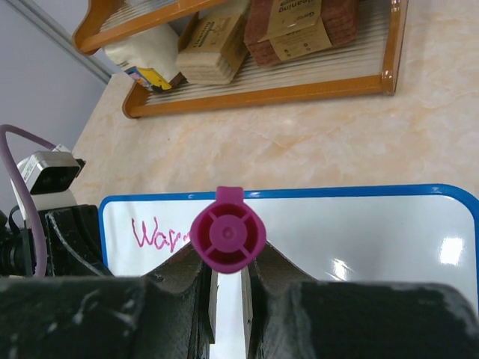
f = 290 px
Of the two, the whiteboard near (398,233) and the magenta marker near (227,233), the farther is the whiteboard.
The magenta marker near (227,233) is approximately 1.7 cm in width.
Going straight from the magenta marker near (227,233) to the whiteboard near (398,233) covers 12.7 cm.
